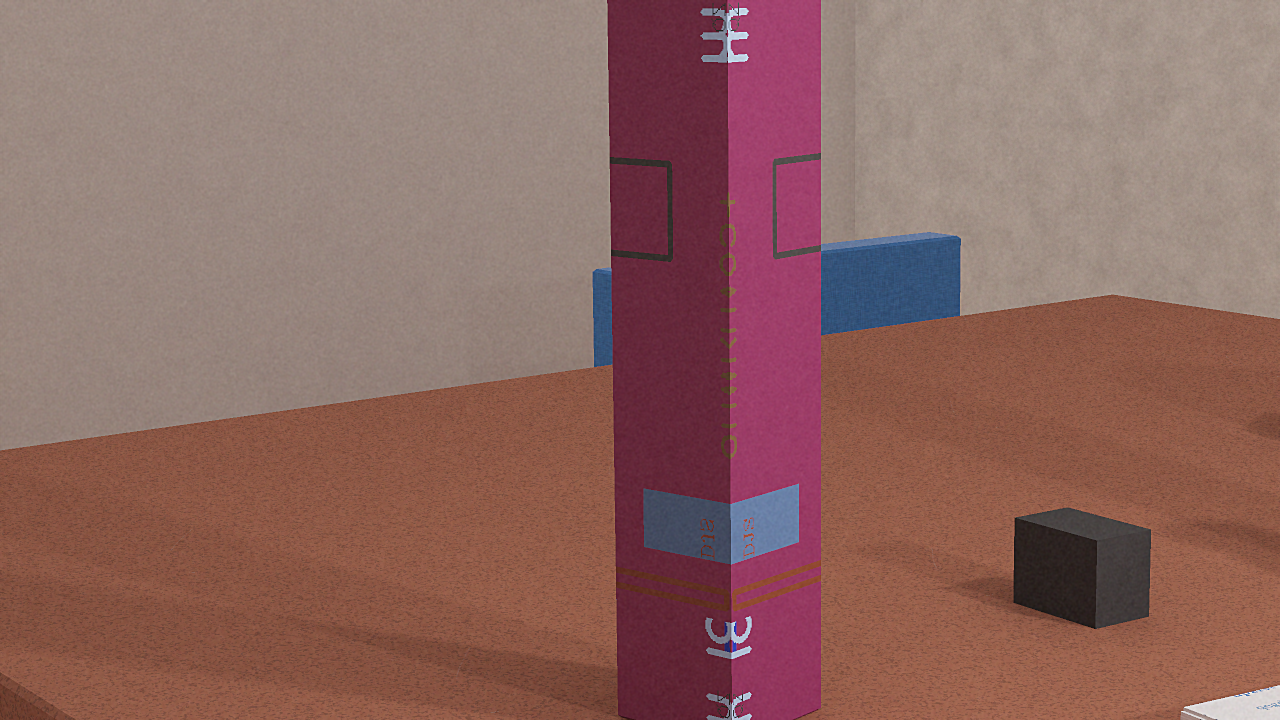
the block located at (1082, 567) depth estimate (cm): 74.7
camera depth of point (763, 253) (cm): 62.8
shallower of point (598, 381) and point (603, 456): point (603, 456)
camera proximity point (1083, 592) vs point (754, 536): point (754, 536)
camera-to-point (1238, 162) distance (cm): 403.5
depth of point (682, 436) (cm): 63.6
